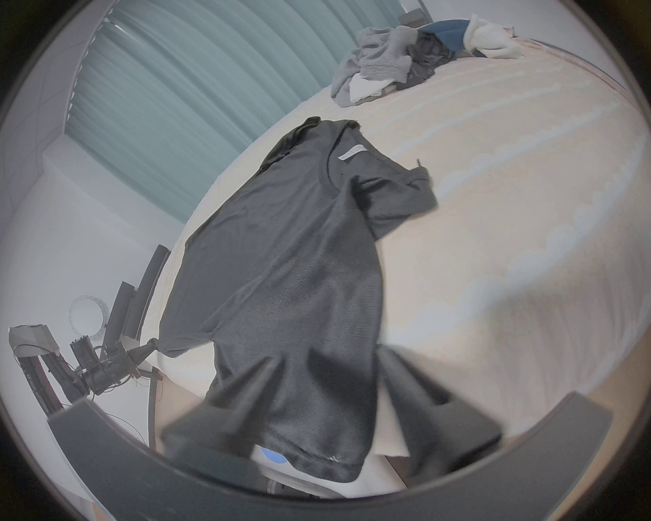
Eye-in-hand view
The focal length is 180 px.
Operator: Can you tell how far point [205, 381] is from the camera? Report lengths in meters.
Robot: 0.167 m
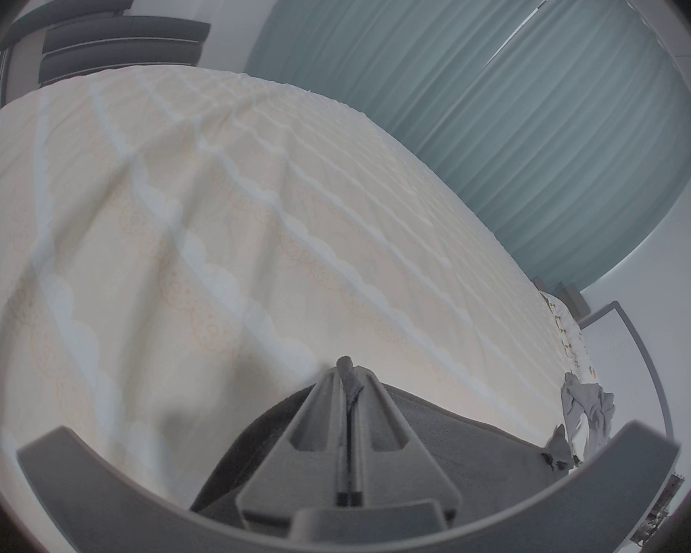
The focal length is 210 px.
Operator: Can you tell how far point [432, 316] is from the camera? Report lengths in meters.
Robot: 0.192 m
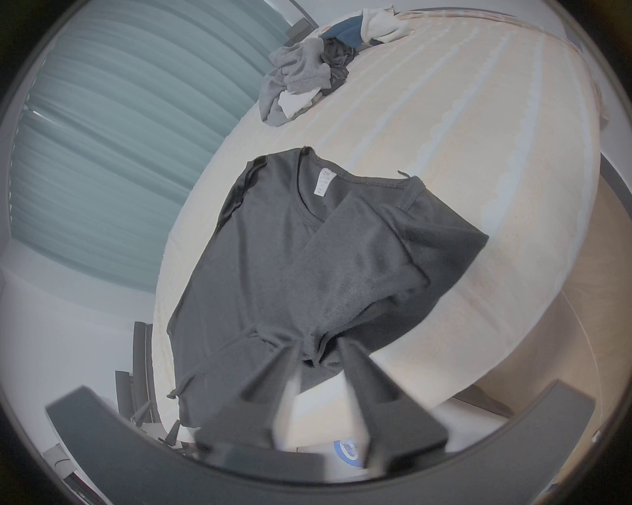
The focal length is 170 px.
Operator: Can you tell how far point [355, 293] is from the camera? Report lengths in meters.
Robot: 0.096 m
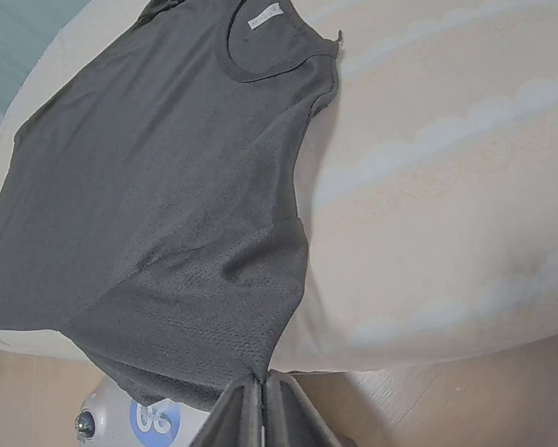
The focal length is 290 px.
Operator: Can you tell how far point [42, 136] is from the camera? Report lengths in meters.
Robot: 0.378 m
